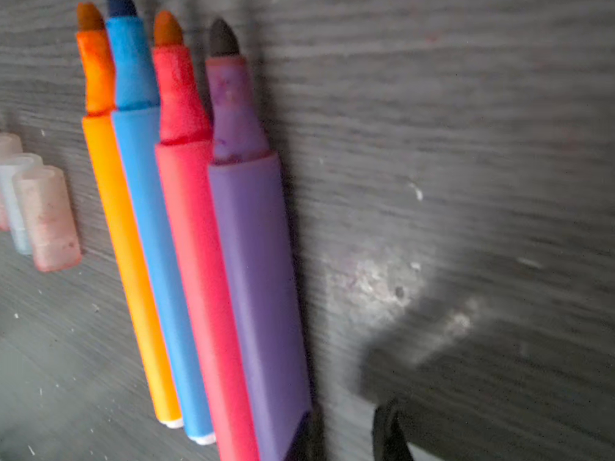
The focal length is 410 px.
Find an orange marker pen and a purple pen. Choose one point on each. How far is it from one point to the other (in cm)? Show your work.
Orange marker pen: at (93, 36), depth: about 10.3 cm
Purple pen: at (243, 168), depth: about 8.5 cm
Difference across the image: about 5.3 cm
Depth difference = 10.3 - 8.5 = 1.8 cm
Total distance = sqrt(difference across the image^2 + depth difference^2) = sqrt(5.3^2 + 1.8^2) = 5.6 cm
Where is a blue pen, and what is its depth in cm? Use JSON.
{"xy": [138, 97], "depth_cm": 9.8}
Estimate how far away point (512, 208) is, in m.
0.068
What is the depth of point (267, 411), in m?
0.104
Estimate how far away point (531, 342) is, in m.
0.073
